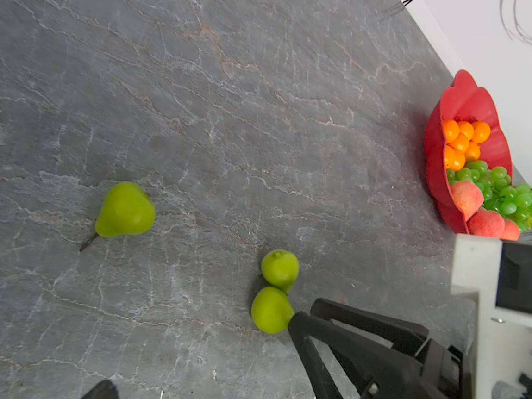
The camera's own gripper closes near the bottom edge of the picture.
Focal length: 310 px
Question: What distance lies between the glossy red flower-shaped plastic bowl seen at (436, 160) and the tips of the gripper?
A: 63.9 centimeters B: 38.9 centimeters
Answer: B: 38.9 centimeters

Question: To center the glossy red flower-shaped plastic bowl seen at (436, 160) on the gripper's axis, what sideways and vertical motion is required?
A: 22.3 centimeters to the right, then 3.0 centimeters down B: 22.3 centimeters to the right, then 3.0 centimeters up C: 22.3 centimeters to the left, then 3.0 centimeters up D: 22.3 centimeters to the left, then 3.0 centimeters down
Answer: A: 22.3 centimeters to the right, then 3.0 centimeters down

